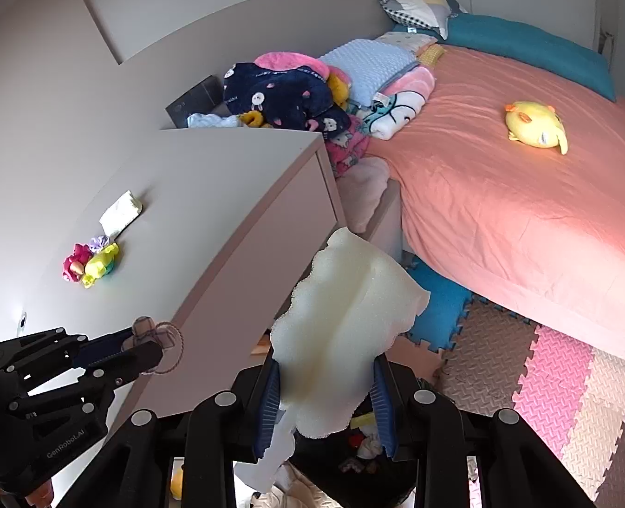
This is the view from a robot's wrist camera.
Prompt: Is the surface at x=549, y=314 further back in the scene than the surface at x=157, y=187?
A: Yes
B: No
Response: A

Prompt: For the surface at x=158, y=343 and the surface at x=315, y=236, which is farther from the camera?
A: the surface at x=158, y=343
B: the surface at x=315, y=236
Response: B

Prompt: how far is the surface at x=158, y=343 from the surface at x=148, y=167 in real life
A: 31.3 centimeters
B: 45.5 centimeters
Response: B

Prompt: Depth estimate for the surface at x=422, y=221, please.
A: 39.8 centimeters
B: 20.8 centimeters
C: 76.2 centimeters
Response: C

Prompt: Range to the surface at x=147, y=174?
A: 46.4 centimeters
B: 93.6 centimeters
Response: A

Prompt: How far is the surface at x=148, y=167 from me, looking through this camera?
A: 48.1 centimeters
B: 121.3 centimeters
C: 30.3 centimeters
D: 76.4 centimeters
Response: A

